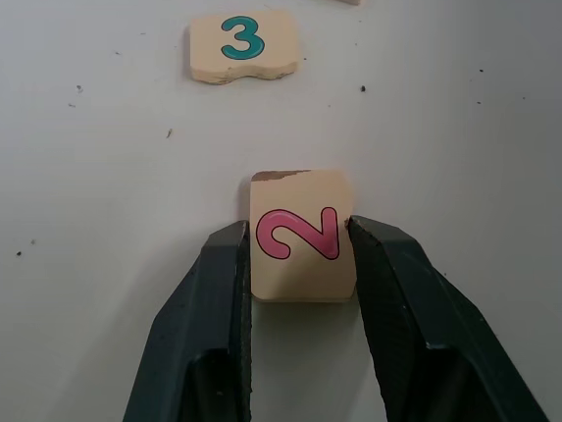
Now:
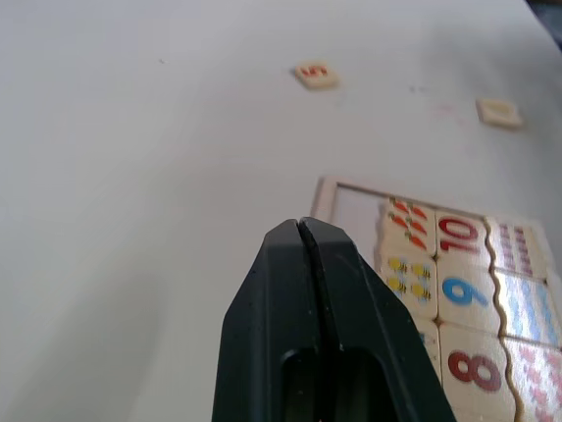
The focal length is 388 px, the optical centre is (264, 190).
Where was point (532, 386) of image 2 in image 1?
out of view
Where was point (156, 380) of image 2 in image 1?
out of view
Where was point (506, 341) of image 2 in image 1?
out of view
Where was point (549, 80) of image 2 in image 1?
out of view
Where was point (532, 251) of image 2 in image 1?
out of view
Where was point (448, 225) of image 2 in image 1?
out of view
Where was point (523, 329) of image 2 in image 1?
out of view
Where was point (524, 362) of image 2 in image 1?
out of view
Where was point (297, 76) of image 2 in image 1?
out of view
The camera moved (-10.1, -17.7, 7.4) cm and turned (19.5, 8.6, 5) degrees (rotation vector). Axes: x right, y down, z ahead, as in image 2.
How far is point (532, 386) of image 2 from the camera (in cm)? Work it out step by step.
Match in image 1: out of view, so can't triangulate
Estimated depth: about 15.8 cm
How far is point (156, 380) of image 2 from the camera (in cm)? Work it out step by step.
Match in image 1: out of view, so can't triangulate
Estimated depth: about 15.2 cm
